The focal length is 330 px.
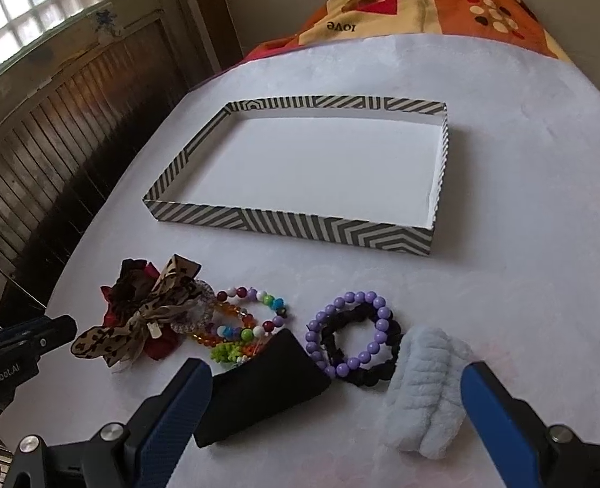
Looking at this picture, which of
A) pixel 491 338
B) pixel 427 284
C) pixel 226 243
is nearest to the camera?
pixel 491 338

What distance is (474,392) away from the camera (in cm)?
9.0

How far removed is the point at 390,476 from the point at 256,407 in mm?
103

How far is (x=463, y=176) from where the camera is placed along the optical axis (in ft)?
1.08

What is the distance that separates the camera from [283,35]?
2.670 feet

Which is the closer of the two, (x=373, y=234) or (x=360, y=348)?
(x=360, y=348)

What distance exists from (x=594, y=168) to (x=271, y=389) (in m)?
0.46

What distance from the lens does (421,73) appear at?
43.9 centimetres

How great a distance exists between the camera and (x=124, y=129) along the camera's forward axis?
60.3 centimetres

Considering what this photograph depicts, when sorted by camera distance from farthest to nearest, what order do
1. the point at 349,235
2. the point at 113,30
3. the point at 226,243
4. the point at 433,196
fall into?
1. the point at 113,30
2. the point at 226,243
3. the point at 433,196
4. the point at 349,235

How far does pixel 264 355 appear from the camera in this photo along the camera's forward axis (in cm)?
21.2

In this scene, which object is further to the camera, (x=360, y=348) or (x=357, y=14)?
(x=357, y=14)

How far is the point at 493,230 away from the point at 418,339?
159 millimetres

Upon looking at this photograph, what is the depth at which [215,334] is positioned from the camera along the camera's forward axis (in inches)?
10.34

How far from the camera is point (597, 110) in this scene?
1.126ft

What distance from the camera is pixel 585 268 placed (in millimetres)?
225

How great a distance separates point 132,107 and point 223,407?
0.66m

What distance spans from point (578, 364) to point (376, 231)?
20.7 centimetres

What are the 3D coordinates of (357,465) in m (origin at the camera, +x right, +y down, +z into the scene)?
(0.036, 0.148, 0.183)

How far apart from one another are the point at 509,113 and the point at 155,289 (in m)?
0.50

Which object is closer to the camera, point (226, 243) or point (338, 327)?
point (338, 327)

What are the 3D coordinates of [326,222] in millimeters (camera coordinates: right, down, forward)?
(22, -18, 283)

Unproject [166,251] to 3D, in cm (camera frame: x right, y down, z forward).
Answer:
(-15.1, 0.7, 35.3)
